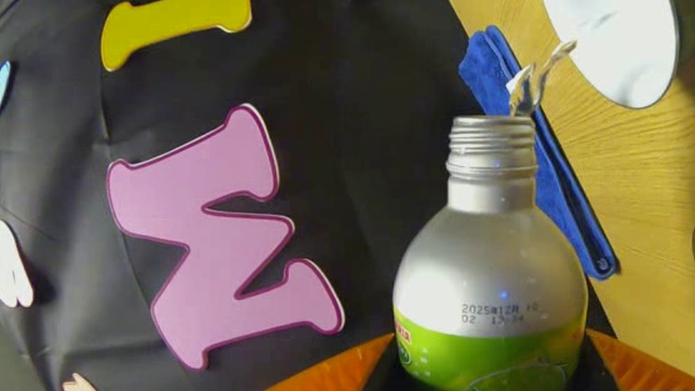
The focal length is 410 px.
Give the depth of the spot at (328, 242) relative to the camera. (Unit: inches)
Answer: 20.7 inches.
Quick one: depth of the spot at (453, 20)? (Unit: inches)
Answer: Estimated at 22.1 inches.
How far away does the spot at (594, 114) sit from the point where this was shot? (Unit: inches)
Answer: Looks like 9.4 inches.
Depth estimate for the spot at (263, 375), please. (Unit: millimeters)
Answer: 527 millimeters from the camera.
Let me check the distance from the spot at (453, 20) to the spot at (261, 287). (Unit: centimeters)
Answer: Straight line: 53.2 centimeters.
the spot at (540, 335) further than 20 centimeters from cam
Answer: no
